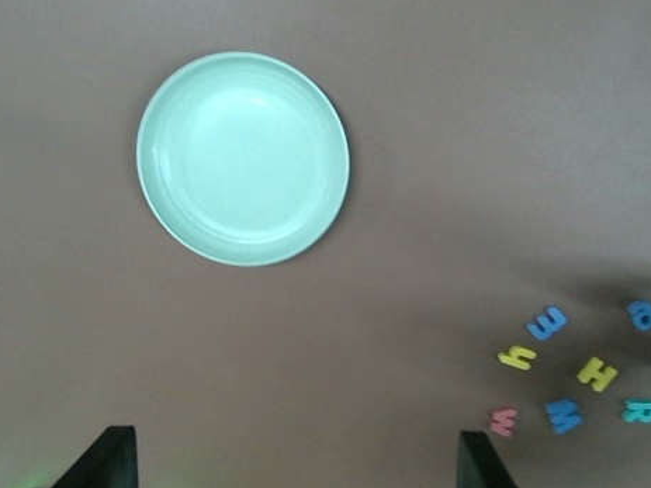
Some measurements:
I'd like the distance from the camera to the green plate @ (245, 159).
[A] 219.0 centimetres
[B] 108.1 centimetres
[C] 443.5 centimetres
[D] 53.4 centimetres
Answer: D
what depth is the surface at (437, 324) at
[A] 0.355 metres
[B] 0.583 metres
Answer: B
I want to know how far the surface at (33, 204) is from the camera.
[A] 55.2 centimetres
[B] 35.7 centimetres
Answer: A
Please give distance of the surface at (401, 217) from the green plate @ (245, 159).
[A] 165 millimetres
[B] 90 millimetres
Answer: A
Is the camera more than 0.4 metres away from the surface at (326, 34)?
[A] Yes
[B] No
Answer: A
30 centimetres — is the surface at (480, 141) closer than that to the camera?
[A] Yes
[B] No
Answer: B
